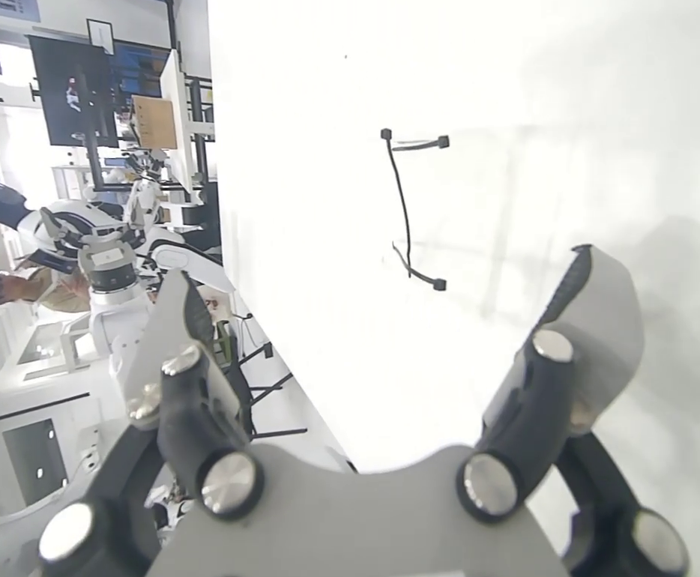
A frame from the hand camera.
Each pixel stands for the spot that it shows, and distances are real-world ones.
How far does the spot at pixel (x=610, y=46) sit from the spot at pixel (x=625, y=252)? 7.4 centimeters
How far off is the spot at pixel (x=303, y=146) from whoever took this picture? 33.5 centimeters
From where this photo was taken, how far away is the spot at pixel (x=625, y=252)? 11.6 centimeters
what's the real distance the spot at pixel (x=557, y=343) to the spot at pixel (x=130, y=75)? 503.2 centimeters
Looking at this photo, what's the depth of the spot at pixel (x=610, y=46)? 10.5 centimeters
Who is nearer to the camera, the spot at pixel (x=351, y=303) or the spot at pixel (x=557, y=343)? the spot at pixel (x=557, y=343)
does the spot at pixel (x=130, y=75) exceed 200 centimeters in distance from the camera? yes
